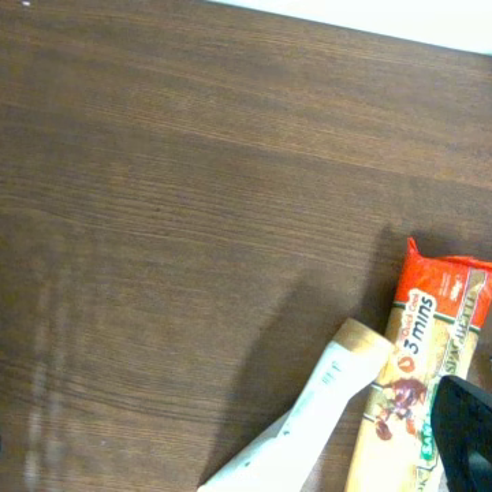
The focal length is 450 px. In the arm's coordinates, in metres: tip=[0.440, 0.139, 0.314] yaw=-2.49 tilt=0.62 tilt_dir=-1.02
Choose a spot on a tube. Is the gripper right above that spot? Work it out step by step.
Tube: pixel (272, 465)
Going straight down, the gripper lands at: (189, 336)
Gap right in the image ≈ 0.077 m
Gap up in the image ≈ -0.114 m
Image right, in the arm's axes = (cos(yaw), sin(yaw)) = (cos(-2.49), sin(-2.49)) = (-0.795, -0.606)
Image up, in the arm's axes = (-sin(yaw), cos(yaw)) = (0.606, -0.795)
Move = gap right * image right + gap up * image up = 0.077 * (-0.795, -0.606) + (-0.114) * (0.606, -0.795) = (-0.130, 0.044) m
Goal = tip + move = (0.440, 0.139) + (-0.130, 0.044) = (0.310, 0.183) m
Distance to move = sqrt((-0.130)^2 + 0.044^2) = 0.137 m
Lined up (within 0.02 m)? 0.137 >= 0.02, so no
